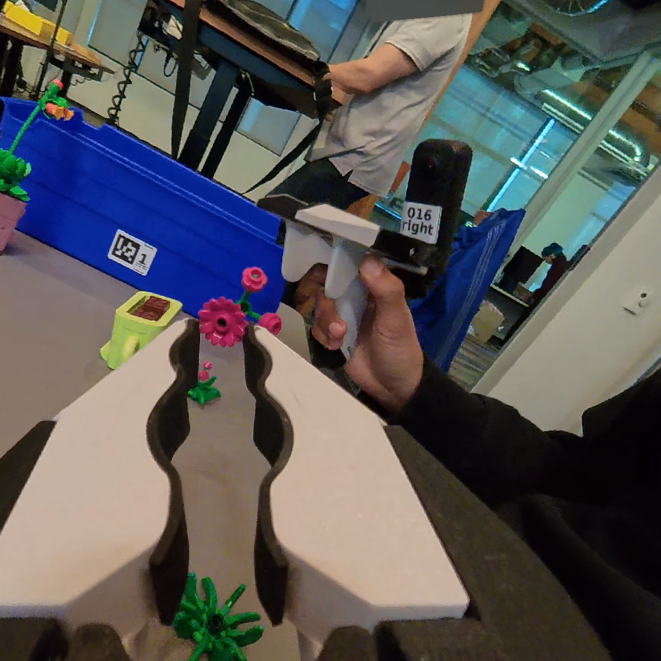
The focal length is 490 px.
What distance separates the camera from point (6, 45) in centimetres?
343.6

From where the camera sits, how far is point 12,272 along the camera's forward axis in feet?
1.147

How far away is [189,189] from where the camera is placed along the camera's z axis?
621 millimetres

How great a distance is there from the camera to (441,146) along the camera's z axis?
0.435 m

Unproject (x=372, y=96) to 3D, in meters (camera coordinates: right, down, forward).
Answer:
(0.111, -0.859, 2.021)

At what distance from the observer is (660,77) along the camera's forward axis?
13.471 feet

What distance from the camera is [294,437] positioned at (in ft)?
0.299

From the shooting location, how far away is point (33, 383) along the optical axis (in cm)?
25.5

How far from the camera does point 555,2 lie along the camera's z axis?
389.2 cm

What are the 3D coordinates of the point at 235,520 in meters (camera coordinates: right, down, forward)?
(-0.055, 0.106, 0.259)

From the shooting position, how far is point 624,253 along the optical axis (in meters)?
3.108

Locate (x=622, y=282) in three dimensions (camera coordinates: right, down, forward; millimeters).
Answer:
(1510, -225, 3145)
